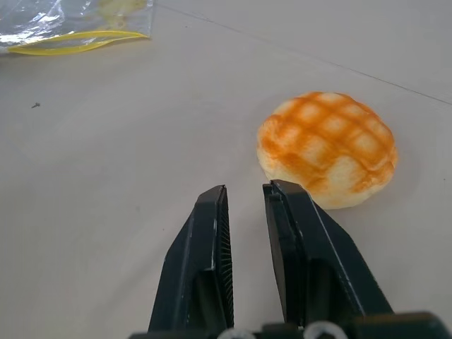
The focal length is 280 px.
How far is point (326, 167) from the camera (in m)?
0.17
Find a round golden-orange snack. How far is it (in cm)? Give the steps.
Location: (323, 143)
Opposite edges: (270, 116), (388, 181)
Span in pixels = sqrt((388 - 270)^2 + (181 - 116)^2) = 135 px
Actual span ≈ 8.5 cm
Distance from the camera = focal length * actual span / span in pixels = 280 * 8.5 / 135 = 17.6 cm
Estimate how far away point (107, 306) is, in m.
0.15
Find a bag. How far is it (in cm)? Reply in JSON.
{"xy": [38, 27], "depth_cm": 31.3}
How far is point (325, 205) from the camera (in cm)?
17.4
